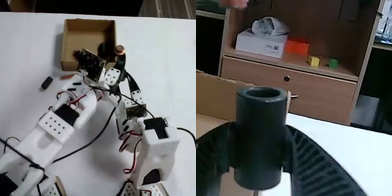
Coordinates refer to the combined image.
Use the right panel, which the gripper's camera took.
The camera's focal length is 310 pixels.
width across the black sleeve at pixel x=261, y=135:
0.7 inches
the black sleeve at pixel x=261, y=135 max extent:
1.6 inches
depth to the black sleeve at pixel x=261, y=135:
4.6 inches
